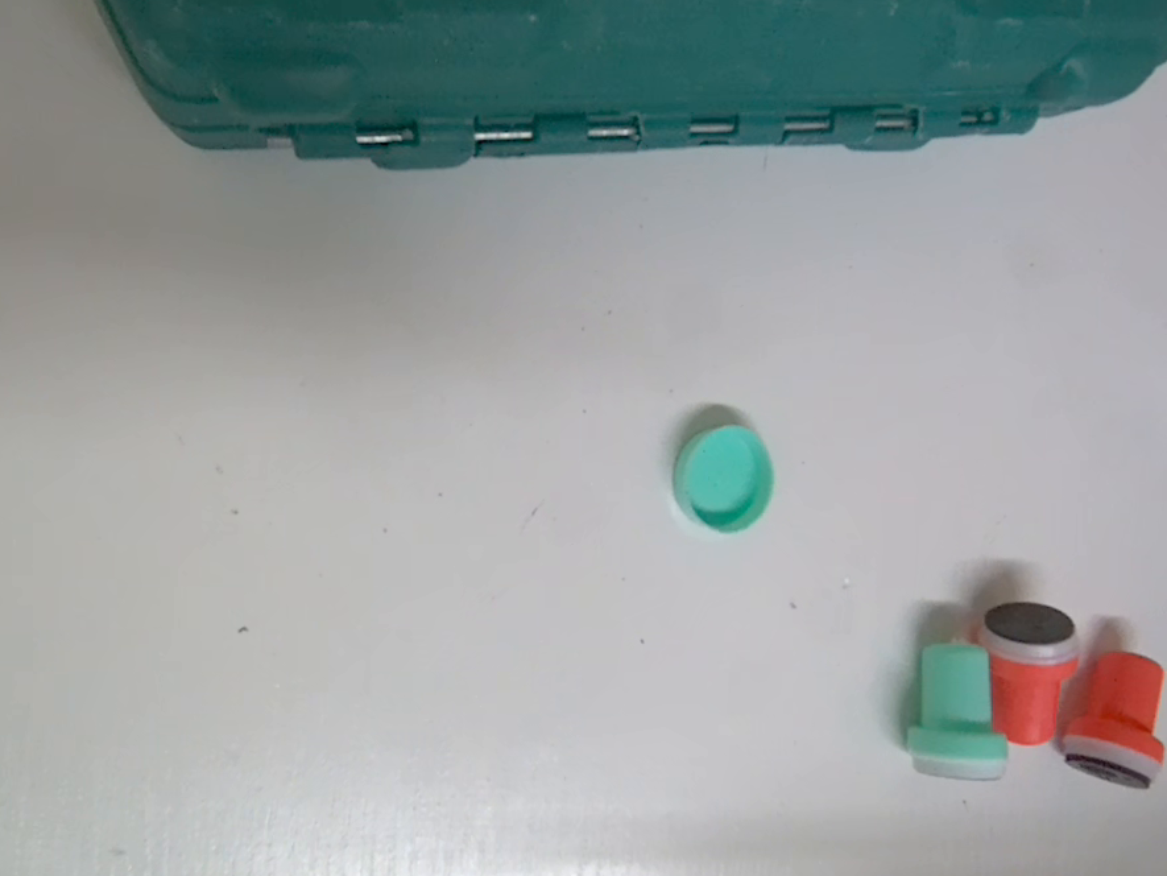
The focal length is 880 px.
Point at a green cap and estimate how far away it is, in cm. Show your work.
Position in the image: (719, 476)
Opposite edges: (674, 478), (773, 478)
Apparent size = 773 - 674 = 99 px
True size ~ 2.8 cm
Depth = focal length * true size / apparent size = 880 * 2.8 / 99 = 24.9 cm
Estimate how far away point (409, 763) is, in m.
0.22
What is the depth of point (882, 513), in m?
0.26
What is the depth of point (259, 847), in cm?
21.3
